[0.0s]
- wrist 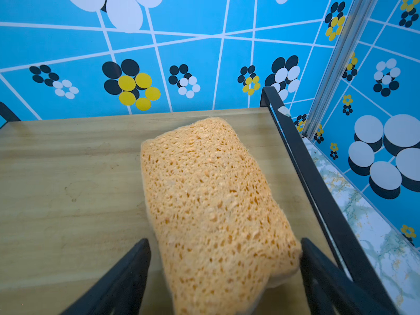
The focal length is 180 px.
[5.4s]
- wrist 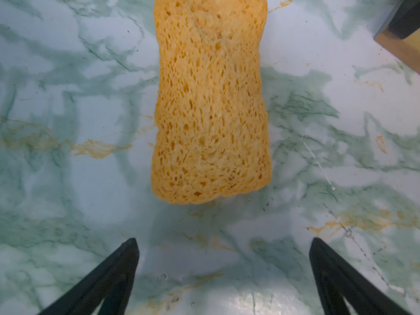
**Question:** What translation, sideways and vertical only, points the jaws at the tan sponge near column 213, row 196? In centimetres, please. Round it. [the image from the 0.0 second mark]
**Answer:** 0 centimeters to the left and 2 centimeters up

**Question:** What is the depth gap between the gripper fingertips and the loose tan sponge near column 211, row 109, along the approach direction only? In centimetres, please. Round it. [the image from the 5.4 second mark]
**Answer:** Roughly 3 centimeters

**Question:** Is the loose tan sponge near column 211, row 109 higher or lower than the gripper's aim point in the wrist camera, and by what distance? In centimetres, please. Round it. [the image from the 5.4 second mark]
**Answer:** 6 centimeters up

